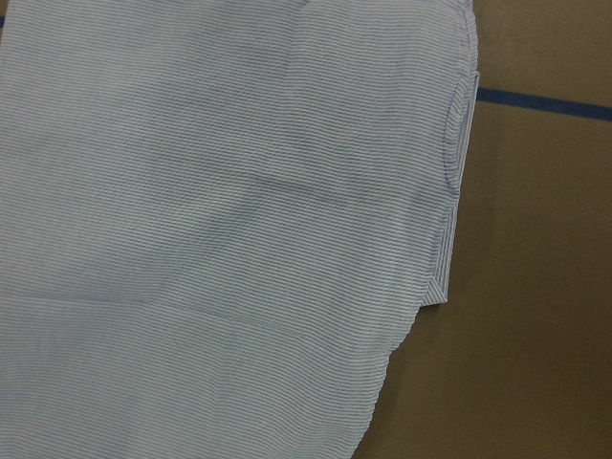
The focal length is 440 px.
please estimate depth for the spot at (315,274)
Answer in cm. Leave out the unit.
31.0
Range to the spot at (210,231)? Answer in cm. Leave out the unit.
31.4
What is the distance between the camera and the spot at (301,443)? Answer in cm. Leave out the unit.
31.2
